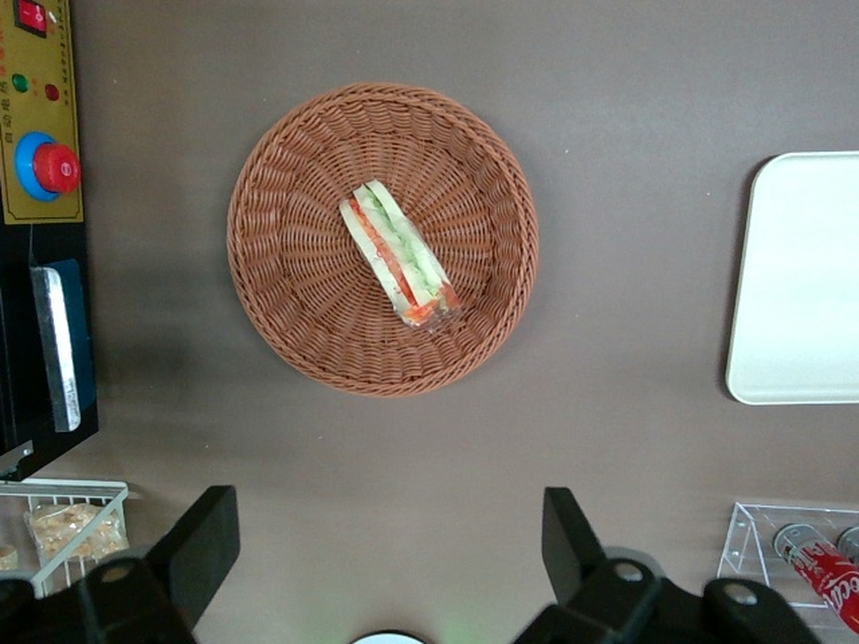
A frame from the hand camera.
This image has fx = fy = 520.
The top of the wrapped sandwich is 12.8 centimeters above the work surface.
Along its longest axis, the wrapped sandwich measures 15.4 centimeters.
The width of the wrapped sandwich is 5.1 centimeters.
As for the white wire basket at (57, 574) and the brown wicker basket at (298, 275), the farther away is the white wire basket.
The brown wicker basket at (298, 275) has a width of 29.2 centimeters.
